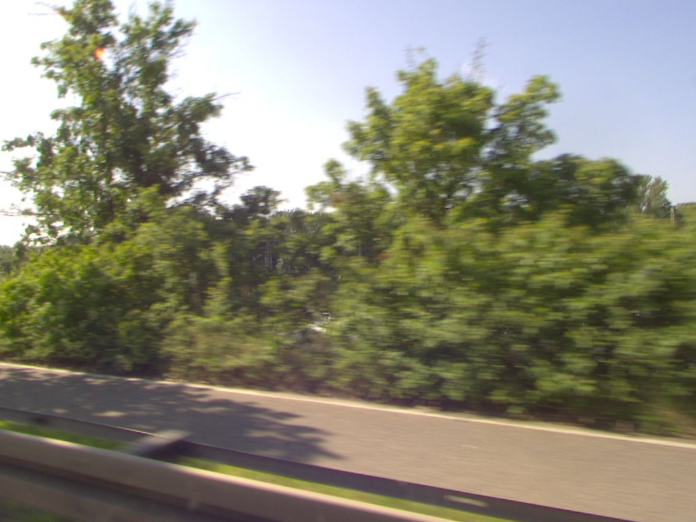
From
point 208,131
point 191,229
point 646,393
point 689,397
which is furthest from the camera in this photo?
point 208,131

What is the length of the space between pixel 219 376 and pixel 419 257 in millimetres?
2617

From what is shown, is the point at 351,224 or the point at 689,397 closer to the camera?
the point at 689,397

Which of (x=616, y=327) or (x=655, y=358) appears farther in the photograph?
(x=616, y=327)

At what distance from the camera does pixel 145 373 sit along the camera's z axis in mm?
7662

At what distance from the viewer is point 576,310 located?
5762 mm

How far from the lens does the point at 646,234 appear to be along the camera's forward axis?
5851 mm

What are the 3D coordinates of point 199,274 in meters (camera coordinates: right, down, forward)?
(-2.02, 0.18, 8.56)

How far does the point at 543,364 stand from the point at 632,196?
3909 millimetres

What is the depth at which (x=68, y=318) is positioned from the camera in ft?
28.4

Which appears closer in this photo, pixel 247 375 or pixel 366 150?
pixel 247 375

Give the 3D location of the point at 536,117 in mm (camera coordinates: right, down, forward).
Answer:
(2618, -1936, 9339)

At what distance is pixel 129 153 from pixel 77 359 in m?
4.01

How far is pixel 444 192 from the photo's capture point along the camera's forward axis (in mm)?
9090

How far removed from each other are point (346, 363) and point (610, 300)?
2.43m

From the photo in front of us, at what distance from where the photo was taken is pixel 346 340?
665 centimetres

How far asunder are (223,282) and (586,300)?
437cm

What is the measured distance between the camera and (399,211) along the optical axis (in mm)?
8622

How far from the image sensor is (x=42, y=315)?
878cm

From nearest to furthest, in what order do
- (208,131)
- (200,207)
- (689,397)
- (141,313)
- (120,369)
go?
(689,397)
(120,369)
(141,313)
(200,207)
(208,131)

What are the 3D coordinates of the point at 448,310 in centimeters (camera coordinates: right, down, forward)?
(97, 46, 644)

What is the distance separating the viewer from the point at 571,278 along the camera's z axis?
5.81m

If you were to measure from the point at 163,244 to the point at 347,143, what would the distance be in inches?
121
